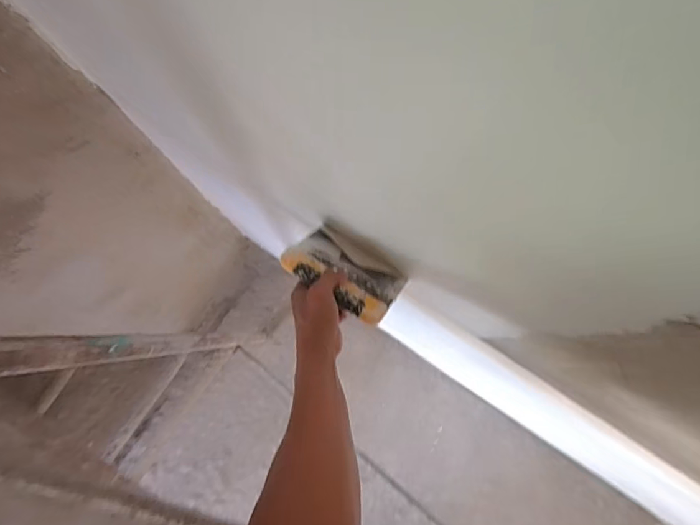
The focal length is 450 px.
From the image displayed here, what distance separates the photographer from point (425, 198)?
603 mm

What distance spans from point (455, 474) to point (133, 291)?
57.59 inches

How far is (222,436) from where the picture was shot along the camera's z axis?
6.099 ft

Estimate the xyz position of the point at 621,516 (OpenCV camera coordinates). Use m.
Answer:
(1.182, 1.103, 1.880)

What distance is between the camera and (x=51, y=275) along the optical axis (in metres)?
0.988

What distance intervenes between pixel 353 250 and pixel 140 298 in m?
1.014

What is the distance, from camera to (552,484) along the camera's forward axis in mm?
1840

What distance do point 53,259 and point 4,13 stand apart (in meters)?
0.505

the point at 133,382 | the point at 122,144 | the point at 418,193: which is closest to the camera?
the point at 418,193

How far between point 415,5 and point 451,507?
1.924 meters

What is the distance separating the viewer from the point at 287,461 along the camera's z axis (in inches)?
15.27

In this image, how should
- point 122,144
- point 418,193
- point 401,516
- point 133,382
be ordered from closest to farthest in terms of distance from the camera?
point 418,193 < point 122,144 < point 401,516 < point 133,382

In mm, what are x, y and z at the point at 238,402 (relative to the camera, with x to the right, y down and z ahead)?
(-459, 578, 1870)

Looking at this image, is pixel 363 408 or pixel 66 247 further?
pixel 363 408

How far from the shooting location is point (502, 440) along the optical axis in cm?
184.8

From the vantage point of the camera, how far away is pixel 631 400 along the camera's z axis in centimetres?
48.4

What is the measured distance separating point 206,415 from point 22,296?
1.080 meters

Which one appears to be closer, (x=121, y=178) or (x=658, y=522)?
(x=121, y=178)

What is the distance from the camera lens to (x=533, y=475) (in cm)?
183.6

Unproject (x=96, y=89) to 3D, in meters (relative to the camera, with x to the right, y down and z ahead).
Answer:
(-0.433, -0.297, 0.787)

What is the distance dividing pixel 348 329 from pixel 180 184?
0.968 metres

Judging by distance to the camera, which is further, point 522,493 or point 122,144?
point 522,493

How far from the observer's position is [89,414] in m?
1.929
